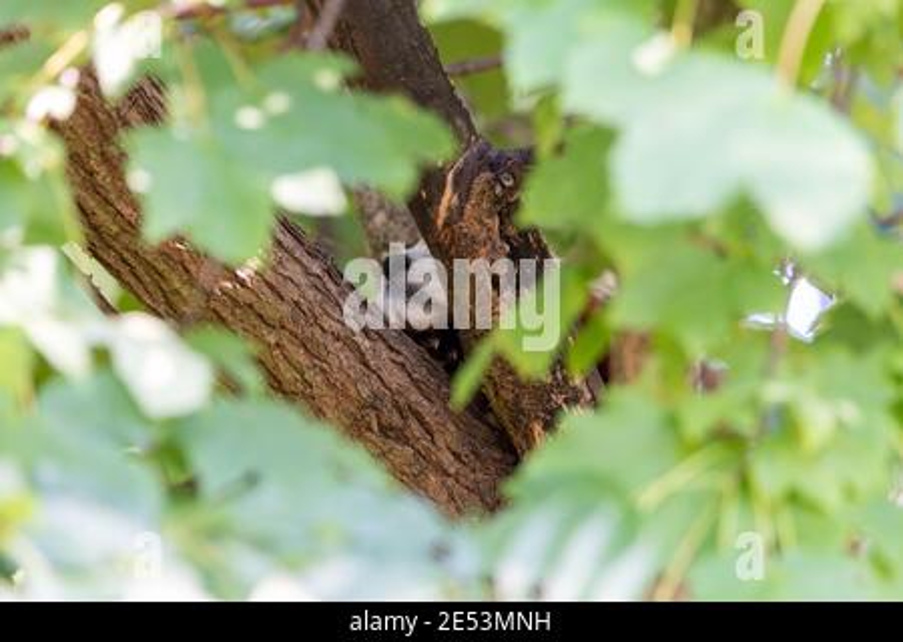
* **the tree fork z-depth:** 2.69 m.
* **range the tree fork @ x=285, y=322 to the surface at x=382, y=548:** 0.95 m.
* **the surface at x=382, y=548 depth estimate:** 1.76 m.
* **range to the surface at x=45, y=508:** 1.71 m.
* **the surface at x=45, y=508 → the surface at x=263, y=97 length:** 0.33 m.
